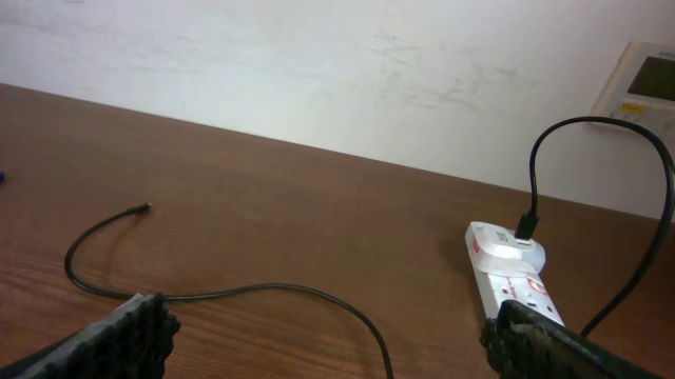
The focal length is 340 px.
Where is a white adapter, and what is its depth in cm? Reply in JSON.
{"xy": [507, 258], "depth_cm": 34.2}
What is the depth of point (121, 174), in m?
0.454
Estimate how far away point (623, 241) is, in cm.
51.6
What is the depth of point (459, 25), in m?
0.514
